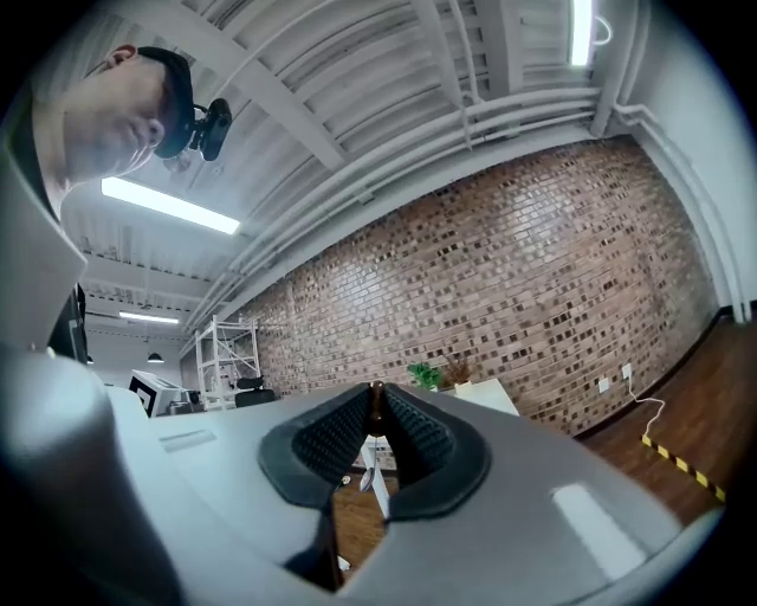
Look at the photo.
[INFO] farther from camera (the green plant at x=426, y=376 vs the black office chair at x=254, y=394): The black office chair.
